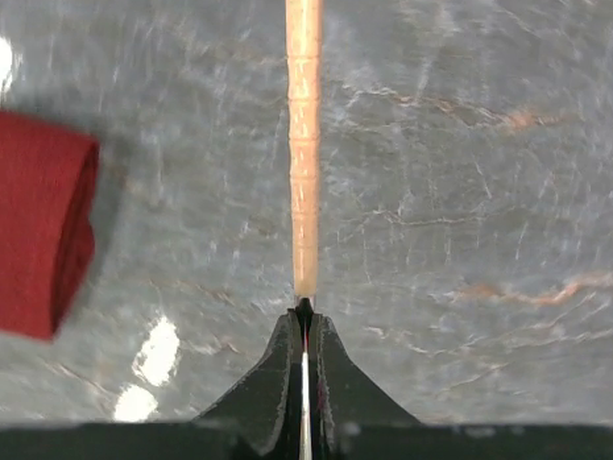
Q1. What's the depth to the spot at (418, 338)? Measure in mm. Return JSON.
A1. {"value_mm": 301}

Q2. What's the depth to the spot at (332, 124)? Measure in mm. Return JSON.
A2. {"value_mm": 264}

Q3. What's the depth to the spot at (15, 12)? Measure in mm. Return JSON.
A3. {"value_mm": 225}

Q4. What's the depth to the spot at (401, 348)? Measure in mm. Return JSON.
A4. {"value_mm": 300}

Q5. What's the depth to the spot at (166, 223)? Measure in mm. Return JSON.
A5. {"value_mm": 256}

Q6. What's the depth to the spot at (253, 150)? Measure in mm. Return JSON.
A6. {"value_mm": 259}

